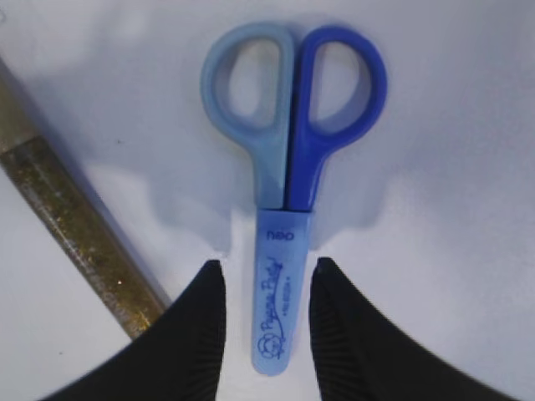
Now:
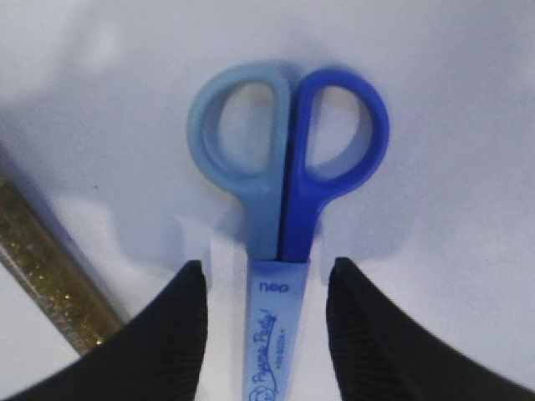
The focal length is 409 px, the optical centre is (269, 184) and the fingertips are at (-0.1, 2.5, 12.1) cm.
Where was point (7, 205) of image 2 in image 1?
[38, 155]
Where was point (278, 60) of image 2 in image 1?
[284, 18]
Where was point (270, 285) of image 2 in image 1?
[277, 233]
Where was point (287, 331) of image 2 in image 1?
[292, 278]
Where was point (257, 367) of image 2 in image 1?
[265, 314]
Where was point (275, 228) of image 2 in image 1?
[281, 178]
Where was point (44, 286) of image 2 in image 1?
[71, 231]
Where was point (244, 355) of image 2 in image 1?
[253, 302]
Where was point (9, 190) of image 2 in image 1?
[39, 141]
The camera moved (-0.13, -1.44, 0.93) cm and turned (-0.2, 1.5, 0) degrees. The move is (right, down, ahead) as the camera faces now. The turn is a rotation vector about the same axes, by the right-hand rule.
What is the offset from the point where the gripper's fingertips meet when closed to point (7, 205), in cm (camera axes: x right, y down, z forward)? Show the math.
Same point in image 1: (38, 155)
Lens distortion: small
With the camera's turn undone = (38, 155) rotated by (0.2, -1.5, 0) degrees = (24, 153)
Shift in y = 153 - 205 = -52 px
Pixels from centre = 153 - 184 = -31 px
Depth = (focal length · move down - pixels from centre · move ahead) / shift = (409 · (-1.44) - (-31) · 0.93) / (-52) = (-588.96 - (-28.83)) / (-52) = -560.13 / (-52) = 10.8 cm
Right of the camera = (x - centre x) · depth / focal length = (7 - 269) · 10.8 / 409 = -6.9 cm
Down from the camera = (y - centre y) · depth / focal length = (205 - 184) · 10.8 / 409 = 0.6 cm
Offset = (right, down, depth) - fingertips = (-6.9, 0.6, 10.8) - (-0.1, 2.5, 12.1) = (-6.8, -1.9, -1.3) cm
Would closing now pinch that exact spot? no
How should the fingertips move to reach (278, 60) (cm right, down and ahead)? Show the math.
Same point in image 1: (284, 18)
Lens distortion: small
With the camera's turn undone = (284, 18) rotated by (0.2, -1.5, 0) degrees = (273, 16)
Shift in y = 16 - 60 = -44 px
Pixels from centre = 16 - 184 = -168 px
Depth = (focal length · move down - pixels from centre · move ahead) / shift = (409 · (-1.44) - (-168) · 0.93) / (-44) = (-588.96 - (-156.24)) / (-44) = -432.72 / (-44) = 9.8 cm
Right of the camera = (x - centre x) · depth / focal length = (278 - 269) · 9.8 / 409 = 0.2 cm
Down from the camera = (y - centre y) · depth / focal length = (60 - 184) · 9.8 / 409 = -3.0 cm
Offset = (right, down, depth) - fingertips = (0.2, -3.0, 9.8) - (-0.1, 2.5, 12.1) = (0.3, -5.5, -2.3) cm
Would closing now pinch that exact spot? no
